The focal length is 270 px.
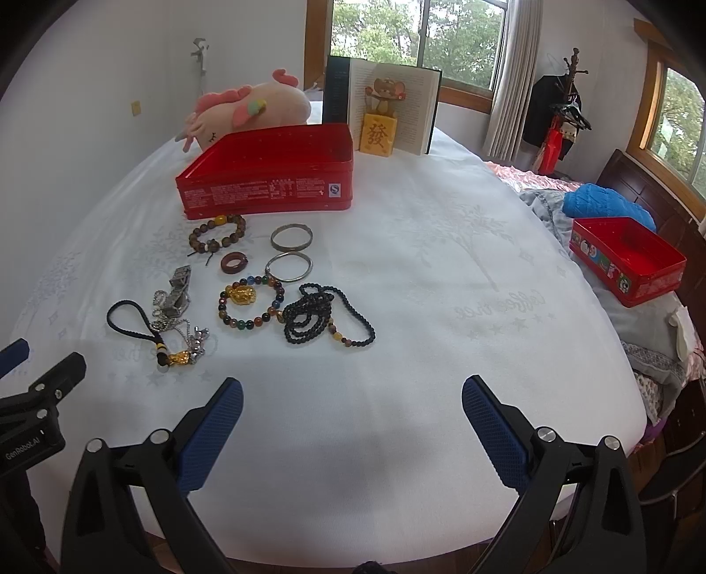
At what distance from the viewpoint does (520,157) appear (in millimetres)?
1852

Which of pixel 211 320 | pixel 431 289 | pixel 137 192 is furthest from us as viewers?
pixel 137 192

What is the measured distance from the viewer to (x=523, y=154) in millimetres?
1834

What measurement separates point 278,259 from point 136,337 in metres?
0.174

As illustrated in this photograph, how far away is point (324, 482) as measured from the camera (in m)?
0.146

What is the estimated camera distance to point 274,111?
47.1cm

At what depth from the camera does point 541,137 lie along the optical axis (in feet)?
5.268

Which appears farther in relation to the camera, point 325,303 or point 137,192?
point 137,192

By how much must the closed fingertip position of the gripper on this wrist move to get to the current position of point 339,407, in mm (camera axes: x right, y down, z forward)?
(-10, 39, 52)

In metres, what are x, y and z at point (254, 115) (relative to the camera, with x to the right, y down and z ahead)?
(-0.207, -0.391, 0.447)

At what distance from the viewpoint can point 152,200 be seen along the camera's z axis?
15.34 inches

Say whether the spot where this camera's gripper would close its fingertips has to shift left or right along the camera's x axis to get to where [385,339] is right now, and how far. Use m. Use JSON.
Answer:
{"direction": "right", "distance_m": 0.026}

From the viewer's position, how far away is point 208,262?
27.4cm

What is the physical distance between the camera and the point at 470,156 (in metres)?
0.568

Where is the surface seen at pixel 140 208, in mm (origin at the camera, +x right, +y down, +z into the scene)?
(-402, -176, 375)

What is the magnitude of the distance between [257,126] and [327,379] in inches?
22.19

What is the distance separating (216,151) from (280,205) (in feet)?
0.762

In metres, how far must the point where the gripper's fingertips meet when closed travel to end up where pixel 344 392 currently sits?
0.067

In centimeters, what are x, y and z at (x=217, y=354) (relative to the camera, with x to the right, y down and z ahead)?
(-11.2, 4.4, 20.3)

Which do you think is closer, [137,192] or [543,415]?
[543,415]

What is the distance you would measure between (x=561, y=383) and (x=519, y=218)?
295 millimetres

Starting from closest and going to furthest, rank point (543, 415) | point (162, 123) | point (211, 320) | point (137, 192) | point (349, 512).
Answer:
1. point (349, 512)
2. point (543, 415)
3. point (211, 320)
4. point (137, 192)
5. point (162, 123)

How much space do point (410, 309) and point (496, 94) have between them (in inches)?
90.98

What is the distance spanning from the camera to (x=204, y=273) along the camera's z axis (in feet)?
0.866

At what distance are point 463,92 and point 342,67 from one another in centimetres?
187.1

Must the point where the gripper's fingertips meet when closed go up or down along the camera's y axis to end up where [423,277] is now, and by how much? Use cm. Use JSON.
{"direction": "up", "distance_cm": 6.1}

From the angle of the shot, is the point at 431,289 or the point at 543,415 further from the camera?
the point at 431,289
